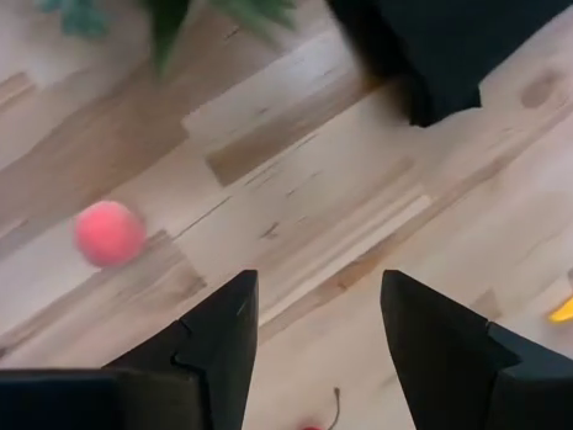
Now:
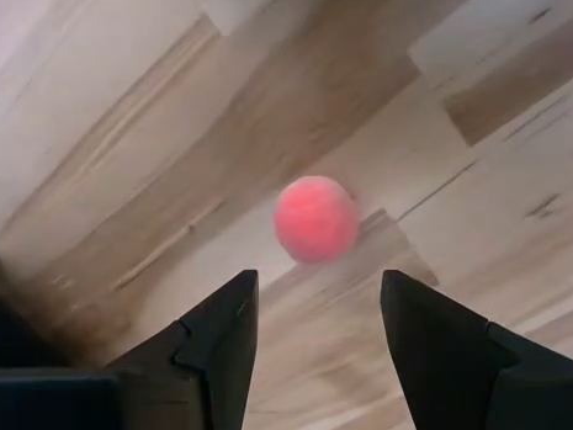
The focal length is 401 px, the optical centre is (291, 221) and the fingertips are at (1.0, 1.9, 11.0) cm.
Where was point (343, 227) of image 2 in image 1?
[134, 242]
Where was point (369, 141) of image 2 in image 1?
[152, 179]
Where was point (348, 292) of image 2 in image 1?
[138, 295]
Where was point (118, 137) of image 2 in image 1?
out of view
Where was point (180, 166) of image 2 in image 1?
out of view
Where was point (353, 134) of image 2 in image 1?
[140, 173]
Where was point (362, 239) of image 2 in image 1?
[149, 252]
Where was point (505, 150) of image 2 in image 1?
[246, 192]
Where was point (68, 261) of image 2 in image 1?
out of view
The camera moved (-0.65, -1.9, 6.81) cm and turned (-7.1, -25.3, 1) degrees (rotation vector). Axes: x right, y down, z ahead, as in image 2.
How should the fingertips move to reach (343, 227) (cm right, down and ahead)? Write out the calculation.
Same point in image 1: (134, 242)
Lens distortion: small
Corrected for the turn = (134, 242) rotated by (7.1, 25.3, -1) degrees = (319, 193)
Shift in y = 193 - 227 = -34 px
Pixels from centre = 193 - 221 = -28 px
Depth = (focal length * move down - pixels from centre * move ahead) / shift = (401 * (-1.9) - (-28) * 6.81) / (-34) = (-761.9 - (-190.68)) / (-34) = -571.22 / (-34) = 16.8 cm
Right of the camera = (x - centre x) * depth / focal length = (343 - 291) * 16.8 / 401 = 2.2 cm
Down from the camera = (y - centre y) * depth / focal length = (227 - 221) * 16.8 / 401 = 0.3 cm
Offset = (right, down, depth) - fingertips = (2.2, 0.3, 16.8) - (1.0, 1.9, 11.0) = (1.2, -1.6, 5.8) cm
Between the fingers? no
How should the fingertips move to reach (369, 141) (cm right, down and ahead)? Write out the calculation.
Same point in image 1: (152, 179)
Lens distortion: small
Corrected for the turn = (152, 179) rotated by (7.1, 25.3, -1) degrees = (333, 131)
Shift in x = 333 - 369 = -36 px
Pixels from centre = 333 - 291 = 42 px
Depth = (focal length * move right - pixels from centre * move ahead) / shift = (401 * (-0.65) - 42 * 6.81) / (-36) = (-260.65 - 286.02) / (-36) = -546.67 / (-36) = 15.2 cm
Right of the camera = (x - centre x) * depth / focal length = (369 - 291) * 15.2 / 401 = 3.0 cm
Down from the camera = (y - centre y) * depth / focal length = (141 - 221) * 15.2 / 401 = -3.0 cm
Offset = (right, down, depth) - fingertips = (3.0, -3.0, 15.2) - (1.0, 1.9, 11.0) = (2.0, -4.9, 4.2) cm
Between the fingers? no
